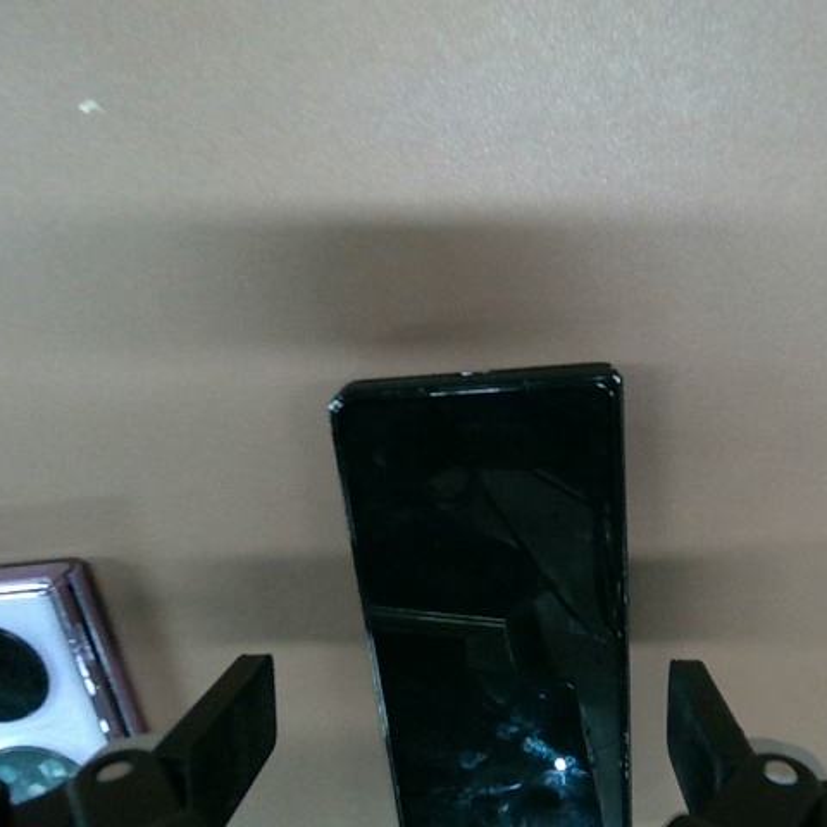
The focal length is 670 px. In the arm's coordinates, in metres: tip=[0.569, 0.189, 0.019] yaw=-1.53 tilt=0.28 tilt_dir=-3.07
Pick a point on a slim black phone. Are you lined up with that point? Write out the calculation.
Slim black phone: pixel (485, 569)
Where the gripper would land: (475, 642)
Error right in the picture ~ 0.003 m
Error up in the picture ~ 0.022 m
Picture right, in the arm's axes = (cos(yaw), sin(yaw)) = (cos(-1.53), sin(-1.53)) = (0.041, -0.999)
Picture up, in the arm's axes = (-sin(yaw), cos(yaw)) = (0.999, 0.041)
Move = error right * picture right + error up * picture up = 0.003 * (0.041, -0.999) + 0.022 * (0.999, 0.041) = (0.022, -0.002) m
Goal = tip + move = (0.569, 0.189) + (0.022, -0.002) = (0.591, 0.187) m
Distance to move = sqrt(0.022**2 + (-0.002)**2) = 0.022 m
Lined up (within 0.02 m)? 0.022 >= 0.02, so no
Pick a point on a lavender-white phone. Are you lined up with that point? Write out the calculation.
Lavender-white phone: pixel (28, 664)
Where the gripper would land: (475, 642)
Error right in the picture ~ -0.118 m
Error up in the picture ~ -0.004 m
Picture right, in the arm's axes = (cos(yaw), sin(yaw)) = (cos(-1.53), sin(-1.53)) = (0.041, -0.999)
Picture up, in the arm's axes = (-sin(yaw), cos(yaw)) = (0.999, 0.041)
Move = error right * picture right + error up * picture up = -0.118 * (0.041, -0.999) + (-0.004) * (0.999, 0.041) = (-0.009, 0.118) m
Goal = tip + move = (0.569, 0.189) + (-0.009, 0.118) = (0.560, 0.307) m
Distance to move = sqrt((-0.009)**2 + 0.118**2) = 0.118 m
Lined up (within 0.02 m)? 0.118 >= 0.02, so no
